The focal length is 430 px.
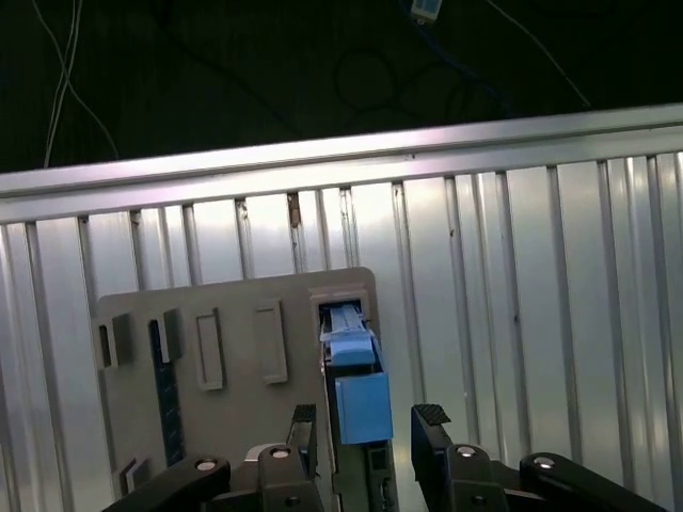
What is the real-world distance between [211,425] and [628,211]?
0.358 meters

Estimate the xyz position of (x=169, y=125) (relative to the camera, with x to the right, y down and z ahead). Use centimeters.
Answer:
(-45.0, -35.9, 111.8)

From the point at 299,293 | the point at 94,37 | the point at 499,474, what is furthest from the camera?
the point at 94,37

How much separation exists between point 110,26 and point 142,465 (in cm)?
120.9

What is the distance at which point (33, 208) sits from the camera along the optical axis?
0.317 meters

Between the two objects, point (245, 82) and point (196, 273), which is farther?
point (245, 82)

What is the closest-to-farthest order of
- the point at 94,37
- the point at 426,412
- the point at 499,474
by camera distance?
the point at 499,474 → the point at 426,412 → the point at 94,37

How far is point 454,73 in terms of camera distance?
1126 millimetres

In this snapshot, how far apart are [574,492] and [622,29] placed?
1429 millimetres

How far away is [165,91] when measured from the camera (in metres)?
1.116

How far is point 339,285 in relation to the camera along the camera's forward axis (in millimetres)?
315

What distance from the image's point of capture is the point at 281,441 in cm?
31.6

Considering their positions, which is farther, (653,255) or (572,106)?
(572,106)

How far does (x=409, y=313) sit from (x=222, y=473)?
0.237 m

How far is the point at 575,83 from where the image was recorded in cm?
113.5

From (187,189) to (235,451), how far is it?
0.660 ft

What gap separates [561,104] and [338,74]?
606 mm

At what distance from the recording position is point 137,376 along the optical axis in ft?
1.033

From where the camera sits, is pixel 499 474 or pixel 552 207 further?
pixel 552 207

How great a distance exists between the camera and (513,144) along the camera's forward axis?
32.2 centimetres

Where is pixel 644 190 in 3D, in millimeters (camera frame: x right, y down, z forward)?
(237, -55, 325)

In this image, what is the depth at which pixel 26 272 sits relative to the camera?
0.318 metres

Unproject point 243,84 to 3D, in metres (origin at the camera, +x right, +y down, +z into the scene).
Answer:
(-0.252, -0.467, 1.119)
